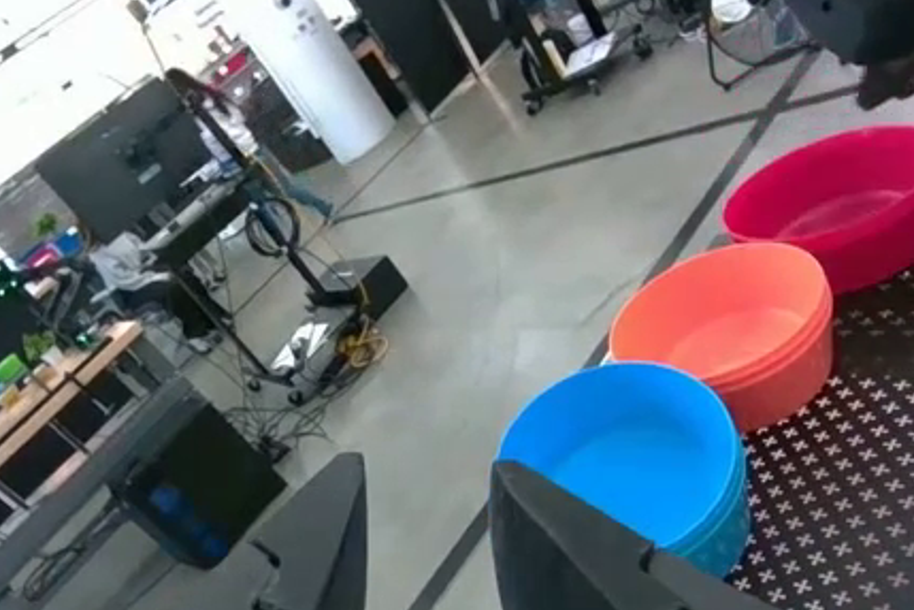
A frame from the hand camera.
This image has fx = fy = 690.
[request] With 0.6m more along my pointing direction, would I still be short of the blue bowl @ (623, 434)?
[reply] No
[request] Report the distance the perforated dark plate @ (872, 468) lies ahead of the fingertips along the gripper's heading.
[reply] About 19.6cm
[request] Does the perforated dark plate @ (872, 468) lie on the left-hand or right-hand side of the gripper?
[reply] Right
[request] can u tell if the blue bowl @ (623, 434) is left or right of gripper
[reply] Right
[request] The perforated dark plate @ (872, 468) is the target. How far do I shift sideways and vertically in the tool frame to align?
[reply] 23.1cm to the right and 10.3cm down
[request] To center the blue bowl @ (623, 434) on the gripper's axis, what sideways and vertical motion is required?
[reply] 13.5cm to the right and 11.7cm down
